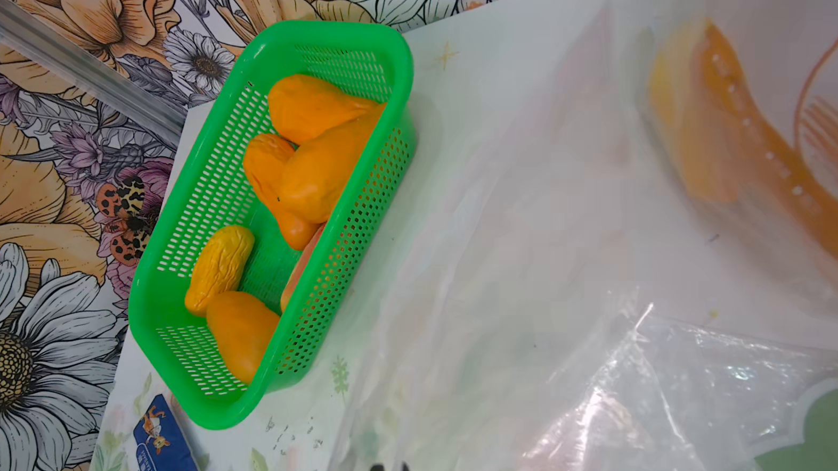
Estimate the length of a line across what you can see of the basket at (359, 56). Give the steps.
Real size ≈ 36.5 cm
Edges: (180, 403), (364, 24)
Size in pixels = √((364 − 180)² + (403 − 24)²) = 421 px
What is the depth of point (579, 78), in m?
0.315
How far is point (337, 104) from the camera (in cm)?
38.1
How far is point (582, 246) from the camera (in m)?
0.283
